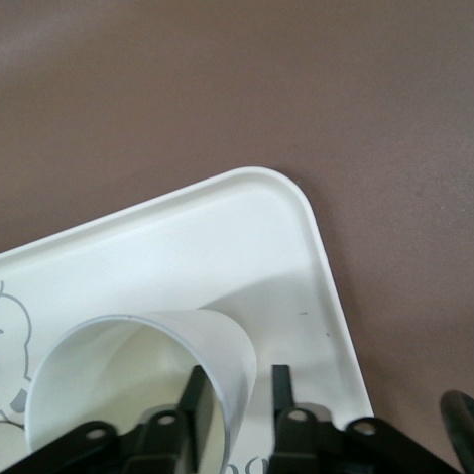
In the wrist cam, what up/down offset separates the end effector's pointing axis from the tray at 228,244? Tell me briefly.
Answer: I'd say 5.4 cm up.
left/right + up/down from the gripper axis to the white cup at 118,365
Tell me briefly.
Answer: Go 5.8 cm to the left and 0.0 cm up.
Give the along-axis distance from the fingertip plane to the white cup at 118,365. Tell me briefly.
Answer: 2.0 cm more.
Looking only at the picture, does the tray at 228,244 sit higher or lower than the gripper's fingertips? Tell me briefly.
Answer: In the picture, the tray at 228,244 appears higher than the gripper's fingertips.
